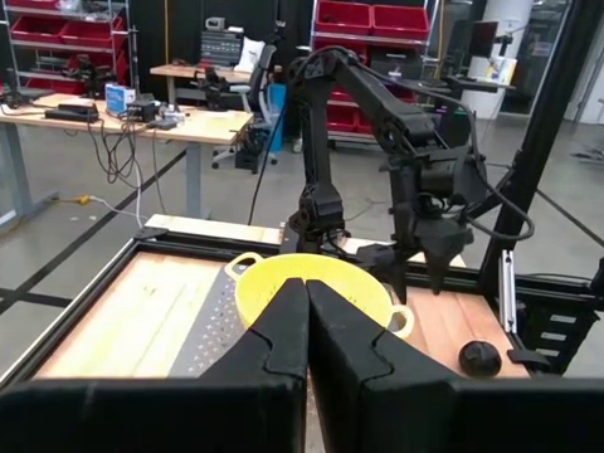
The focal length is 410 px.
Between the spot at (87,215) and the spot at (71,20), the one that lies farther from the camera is the spot at (71,20).
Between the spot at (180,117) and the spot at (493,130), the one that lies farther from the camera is the spot at (493,130).
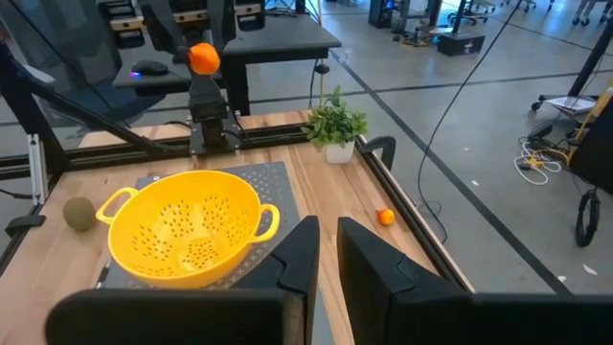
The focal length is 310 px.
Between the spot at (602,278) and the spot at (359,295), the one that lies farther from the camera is the spot at (602,278).
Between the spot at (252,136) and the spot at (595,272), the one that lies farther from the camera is the spot at (595,272).
